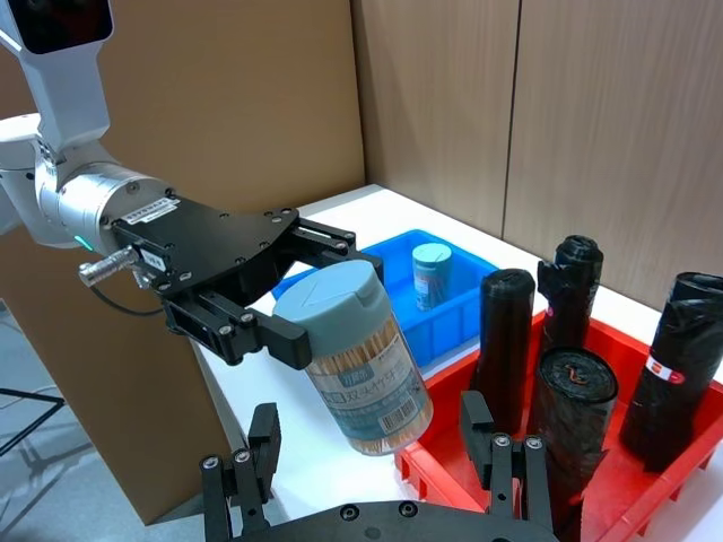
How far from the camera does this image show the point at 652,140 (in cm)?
49.2

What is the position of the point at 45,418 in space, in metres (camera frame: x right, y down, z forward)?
(-0.870, 0.407, 1.222)

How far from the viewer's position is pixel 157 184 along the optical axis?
0.270 m

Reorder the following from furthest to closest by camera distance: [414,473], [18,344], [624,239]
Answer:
1. [18,344]
2. [624,239]
3. [414,473]

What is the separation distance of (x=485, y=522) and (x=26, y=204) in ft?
1.156

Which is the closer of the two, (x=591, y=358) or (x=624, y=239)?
(x=591, y=358)

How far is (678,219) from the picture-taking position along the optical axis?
49.7 centimetres

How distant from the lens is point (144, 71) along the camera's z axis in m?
0.689

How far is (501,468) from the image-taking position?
13.2 centimetres

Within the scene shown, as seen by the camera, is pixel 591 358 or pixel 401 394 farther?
pixel 591 358

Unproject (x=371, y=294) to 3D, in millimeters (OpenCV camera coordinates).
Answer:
(5, 9, 182)

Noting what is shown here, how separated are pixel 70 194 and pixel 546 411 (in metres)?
0.311

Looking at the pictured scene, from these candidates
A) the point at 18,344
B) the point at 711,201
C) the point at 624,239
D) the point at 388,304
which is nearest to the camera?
the point at 388,304

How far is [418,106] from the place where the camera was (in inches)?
31.43

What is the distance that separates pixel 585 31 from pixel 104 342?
34.70 inches

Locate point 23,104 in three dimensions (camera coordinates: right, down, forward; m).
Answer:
(-0.461, -0.230, 0.605)

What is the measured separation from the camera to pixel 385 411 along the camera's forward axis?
0.196 metres

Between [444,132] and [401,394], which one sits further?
[444,132]

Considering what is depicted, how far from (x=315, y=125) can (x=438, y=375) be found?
0.648 metres

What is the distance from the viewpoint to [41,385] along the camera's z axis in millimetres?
1489

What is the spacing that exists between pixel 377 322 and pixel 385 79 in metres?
0.769

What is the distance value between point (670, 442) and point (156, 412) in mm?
896

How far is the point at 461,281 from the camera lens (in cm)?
58.2
